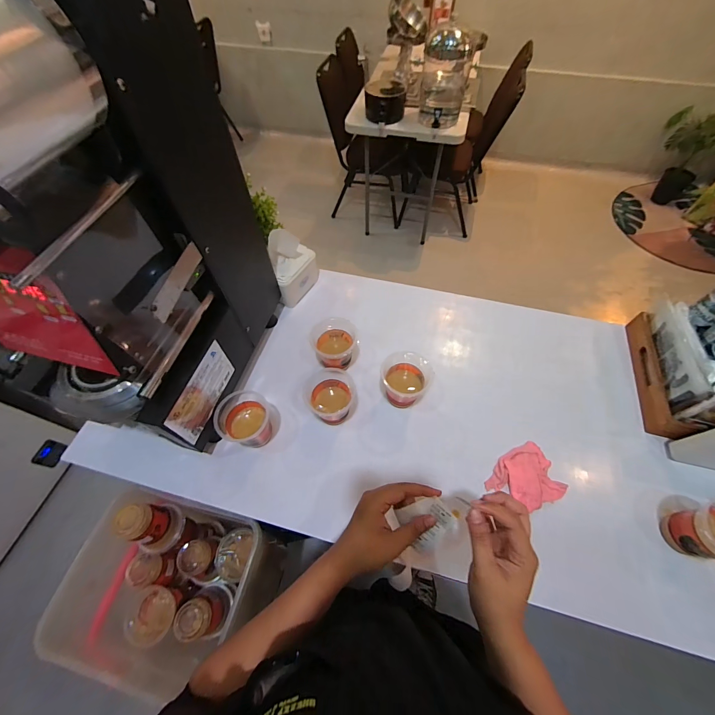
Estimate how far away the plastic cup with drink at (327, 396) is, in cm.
61.1
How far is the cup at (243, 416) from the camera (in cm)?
58.5
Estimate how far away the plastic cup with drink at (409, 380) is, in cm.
61.4
